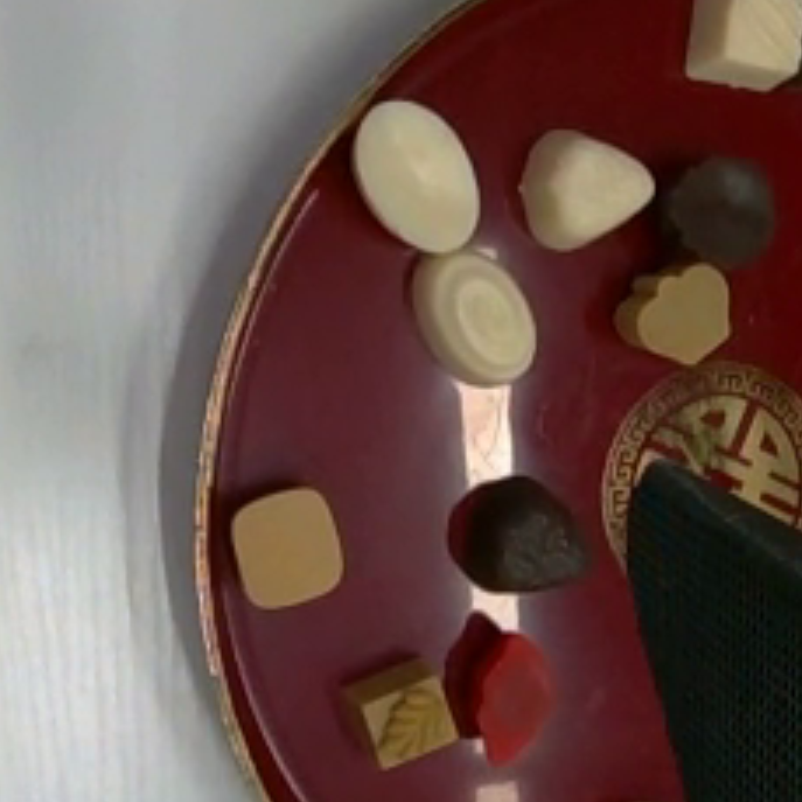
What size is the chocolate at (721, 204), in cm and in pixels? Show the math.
True size ≈ 2.8 cm
Edge pixels: (721, 159), (721, 267)
Apparent size = 267 - 159 = 108 px
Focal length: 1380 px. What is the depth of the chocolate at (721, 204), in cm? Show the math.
Depth = focal length * true size / apparent size = 1380 * 2.8 / 108 = 35.8 cm
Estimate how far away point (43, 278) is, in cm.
32.9
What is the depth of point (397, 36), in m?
0.35
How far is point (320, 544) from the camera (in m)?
0.34
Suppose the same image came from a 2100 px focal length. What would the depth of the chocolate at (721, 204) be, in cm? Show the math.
Depth = focal length * true size / apparent size = 2100 * 2.8 / 108 = 54.4 cm
